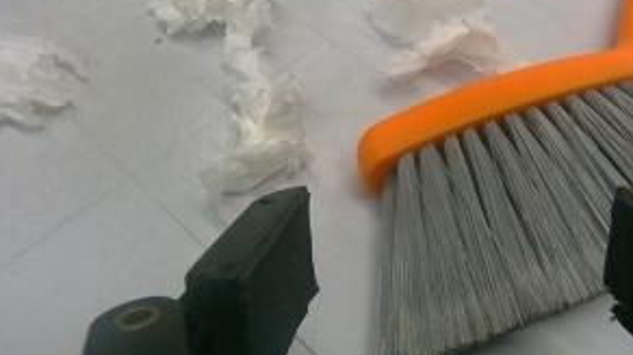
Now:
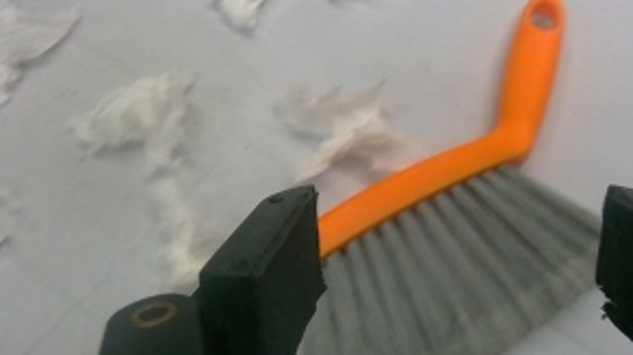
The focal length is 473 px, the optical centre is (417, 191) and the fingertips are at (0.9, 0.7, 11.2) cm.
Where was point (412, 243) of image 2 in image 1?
[521, 148]
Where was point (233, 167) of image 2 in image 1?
[316, 64]
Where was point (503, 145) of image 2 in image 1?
[628, 62]
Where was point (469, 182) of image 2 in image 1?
[589, 95]
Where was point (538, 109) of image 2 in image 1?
out of view
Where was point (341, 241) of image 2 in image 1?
[427, 137]
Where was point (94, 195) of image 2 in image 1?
[165, 73]
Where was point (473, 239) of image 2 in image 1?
[595, 153]
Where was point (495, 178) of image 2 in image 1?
[620, 96]
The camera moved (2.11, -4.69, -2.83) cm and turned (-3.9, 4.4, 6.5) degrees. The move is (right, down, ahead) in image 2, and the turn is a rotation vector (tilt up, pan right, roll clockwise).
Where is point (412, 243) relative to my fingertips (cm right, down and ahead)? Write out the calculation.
Same point in image 1: (521, 148)
Lens distortion: small
Corrected for the turn = (521, 148) rotated by (3.9, -4.4, -6.5) degrees = (477, 107)
Disparity in y = 107 − 243 = -136 px
Pixels from centre = 107 − 191 = -84 px
Depth = (focal length × move down − pixels from centre × move ahead) / disparity = (473 × (-4.69) − (-84) × (-2.83)) / (-136) = (-2218.37 − 237.72) / (-136) = -2456.09 / (-136) = 18.1 cm
Right of the camera = (x − centre x) × depth / focal length = (412 − 417) × 18.1 / 473 = -0.2 cm
Down from the camera = (y − centre y) × depth / focal length = (243 − 191) × 18.1 / 473 = 2.0 cm
Offset = (right, down, depth) − fingertips = (-0.2, 2.0, 18.1) − (0.9, 0.7, 11.2) = (-1.1, 1.3, 6.9) cm
Between the fingers? no
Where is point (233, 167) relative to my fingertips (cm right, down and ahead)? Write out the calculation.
Same point in image 1: (316, 64)
Lens distortion: small
Corrected for the turn = (316, 64) rotated by (3.9, -4.4, -6.5) degrees = (259, 41)
Disparity in y = 41 − 167 = -126 px
Pixels from centre = 41 − 191 = -150 px
Depth = (focal length × move down − pixels from centre × move ahead) / disparity = (473 × (-4.69) − (-150) × (-2.83)) / (-126) = (-2218.37 − 424.5) / (-126) = -2642.87 / (-126) = 21.0 cm
Right of the camera = (x − centre x) × depth / focal length = (233 − 417) × 21.0 / 473 = -8.2 cm
Down from the camera = (y − centre y) × depth / focal length = (167 − 191) × 21.0 / 473 = -1.1 cm
Offset = (right, down, depth) − fingertips = (-8.2, -1.1, 21.0) − (0.9, 0.7, 11.2) = (-9.1, -1.8, 9.8) cm
Between the fingers? no
